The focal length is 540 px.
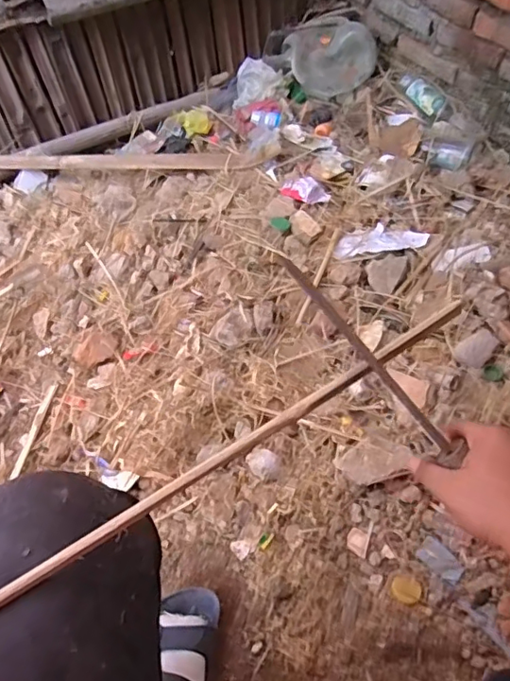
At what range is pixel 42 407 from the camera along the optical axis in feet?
3.177

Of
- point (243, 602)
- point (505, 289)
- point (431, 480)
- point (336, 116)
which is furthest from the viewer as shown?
point (336, 116)

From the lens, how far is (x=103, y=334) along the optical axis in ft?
3.308

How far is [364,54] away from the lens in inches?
55.24

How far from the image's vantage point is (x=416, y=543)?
76.7 centimetres

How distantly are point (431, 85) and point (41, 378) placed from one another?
111.2 centimetres

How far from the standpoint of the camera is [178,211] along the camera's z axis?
121.9cm

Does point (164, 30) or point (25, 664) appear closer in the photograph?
point (25, 664)

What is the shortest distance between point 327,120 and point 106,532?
123.1 cm

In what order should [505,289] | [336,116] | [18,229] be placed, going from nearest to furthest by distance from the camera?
1. [505,289]
2. [18,229]
3. [336,116]

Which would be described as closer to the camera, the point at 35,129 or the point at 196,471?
the point at 196,471

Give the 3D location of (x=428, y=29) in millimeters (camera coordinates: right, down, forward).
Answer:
(418, -749, 1298)

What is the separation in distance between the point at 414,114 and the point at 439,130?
9.7 cm

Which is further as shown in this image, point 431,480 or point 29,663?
point 431,480

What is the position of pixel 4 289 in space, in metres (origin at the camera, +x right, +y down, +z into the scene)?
(-0.517, -0.104, 1.110)

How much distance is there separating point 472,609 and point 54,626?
572mm

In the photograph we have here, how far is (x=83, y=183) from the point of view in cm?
132.3

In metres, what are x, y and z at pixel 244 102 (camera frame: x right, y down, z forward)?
(-0.029, -0.628, 1.423)

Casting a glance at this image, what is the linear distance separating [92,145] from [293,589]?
1.165 m

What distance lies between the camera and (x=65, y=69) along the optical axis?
127.7 cm

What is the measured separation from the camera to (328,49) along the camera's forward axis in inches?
55.52

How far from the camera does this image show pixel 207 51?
1438mm

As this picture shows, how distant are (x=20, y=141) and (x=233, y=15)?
0.642m
